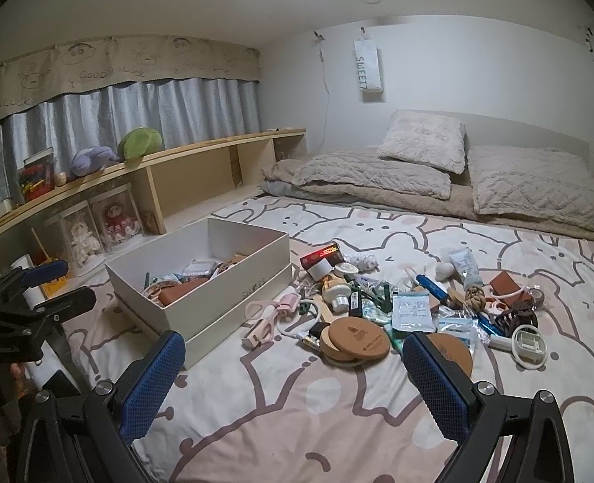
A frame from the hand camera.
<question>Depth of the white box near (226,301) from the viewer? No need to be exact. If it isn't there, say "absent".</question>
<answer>40 centimetres.</answer>
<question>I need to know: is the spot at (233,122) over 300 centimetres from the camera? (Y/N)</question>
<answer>N.</answer>
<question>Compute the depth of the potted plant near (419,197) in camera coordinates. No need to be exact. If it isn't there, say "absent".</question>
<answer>absent</answer>
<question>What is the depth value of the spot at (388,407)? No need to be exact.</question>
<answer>25 centimetres.</answer>
